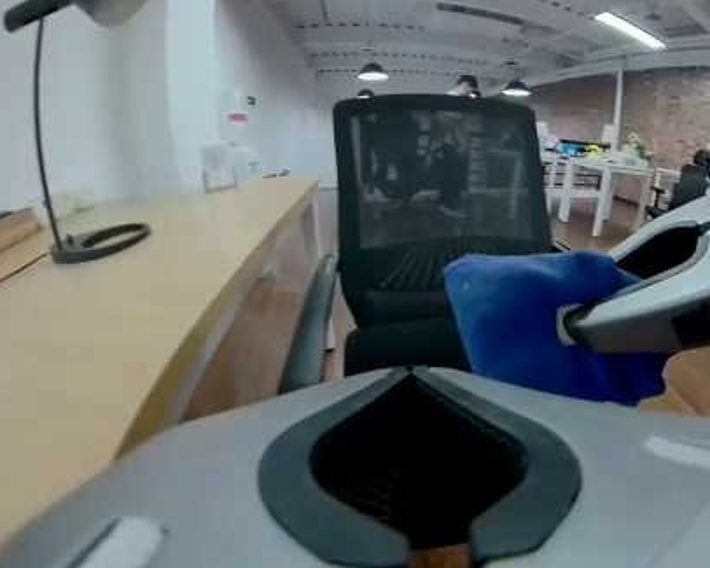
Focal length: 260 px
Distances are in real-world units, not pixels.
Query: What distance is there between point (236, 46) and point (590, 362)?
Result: 3.13m
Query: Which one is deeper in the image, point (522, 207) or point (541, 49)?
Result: Point (541, 49)
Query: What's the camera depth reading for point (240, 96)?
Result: 1.75m
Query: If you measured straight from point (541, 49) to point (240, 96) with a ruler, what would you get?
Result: 5.18m
